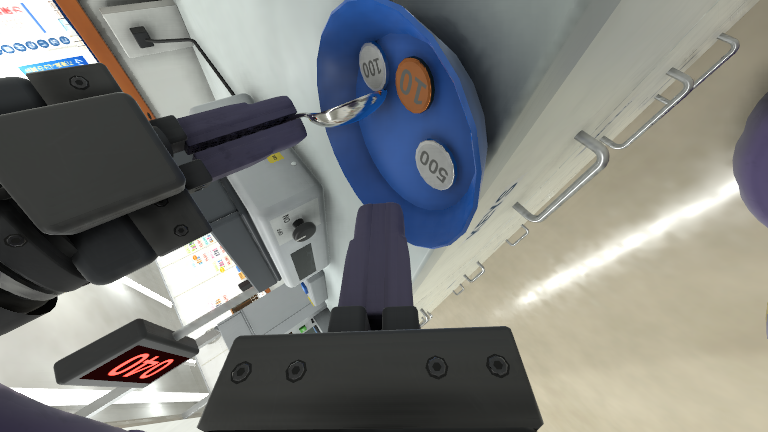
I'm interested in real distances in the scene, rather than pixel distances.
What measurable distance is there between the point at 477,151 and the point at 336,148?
11.5 centimetres

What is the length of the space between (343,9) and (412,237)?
0.113 m

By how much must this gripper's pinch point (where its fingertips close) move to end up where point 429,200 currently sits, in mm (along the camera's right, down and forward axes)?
(27, -9, 26)

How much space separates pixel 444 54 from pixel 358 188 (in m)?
0.115

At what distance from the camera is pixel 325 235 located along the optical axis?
38.7 centimetres

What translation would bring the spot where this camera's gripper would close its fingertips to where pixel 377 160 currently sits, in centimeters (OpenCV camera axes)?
(-0.3, -3.7, 5.2)

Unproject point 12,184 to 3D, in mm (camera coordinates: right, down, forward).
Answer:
(-94, -8, 70)

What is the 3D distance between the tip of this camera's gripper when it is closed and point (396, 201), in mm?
51

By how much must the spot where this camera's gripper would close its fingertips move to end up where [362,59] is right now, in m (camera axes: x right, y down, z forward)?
(-0.010, -0.080, 0.010)

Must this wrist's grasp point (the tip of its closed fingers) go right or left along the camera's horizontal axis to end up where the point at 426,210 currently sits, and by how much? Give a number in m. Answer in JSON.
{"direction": "right", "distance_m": 0.026}

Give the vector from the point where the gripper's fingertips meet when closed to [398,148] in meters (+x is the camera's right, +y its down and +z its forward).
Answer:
(0.010, -0.039, 0.027)

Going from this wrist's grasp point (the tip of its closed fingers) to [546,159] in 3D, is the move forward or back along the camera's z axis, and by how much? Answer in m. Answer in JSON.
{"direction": "forward", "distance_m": 0.111}

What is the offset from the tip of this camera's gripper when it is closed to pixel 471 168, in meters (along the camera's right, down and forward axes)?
(0.040, -0.021, -0.010)

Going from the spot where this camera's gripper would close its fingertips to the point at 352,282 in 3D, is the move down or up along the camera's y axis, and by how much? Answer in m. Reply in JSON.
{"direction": "down", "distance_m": 0.022}

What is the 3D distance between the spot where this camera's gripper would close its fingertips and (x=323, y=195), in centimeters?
20.1

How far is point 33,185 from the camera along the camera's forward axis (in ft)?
0.235

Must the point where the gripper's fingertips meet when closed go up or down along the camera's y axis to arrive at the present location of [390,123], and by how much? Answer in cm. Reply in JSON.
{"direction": "up", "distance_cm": 5.1}

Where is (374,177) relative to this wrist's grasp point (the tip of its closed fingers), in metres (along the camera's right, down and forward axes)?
(-0.005, -0.026, 0.057)

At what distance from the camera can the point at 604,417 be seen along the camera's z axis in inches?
52.50

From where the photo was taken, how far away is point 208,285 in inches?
265.07
